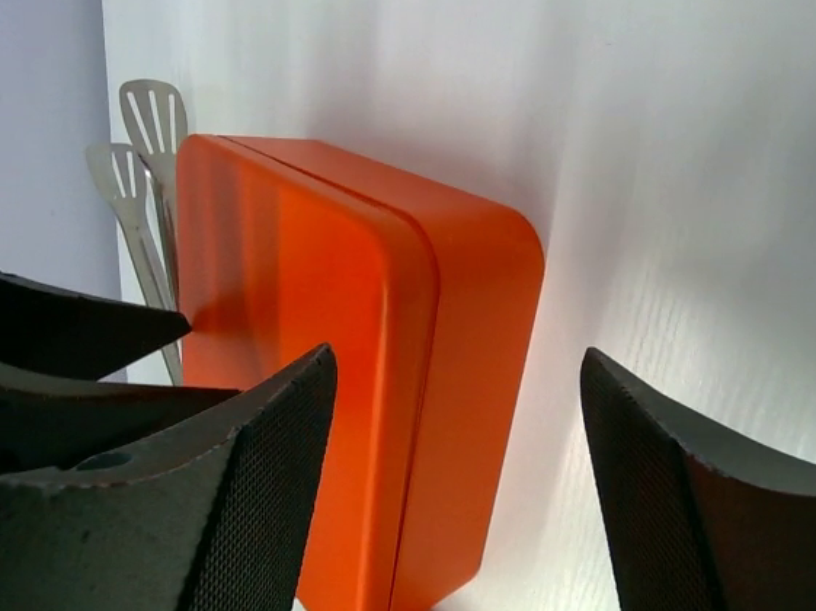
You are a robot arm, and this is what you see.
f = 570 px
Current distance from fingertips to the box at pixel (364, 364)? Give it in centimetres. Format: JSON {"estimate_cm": 4.0}
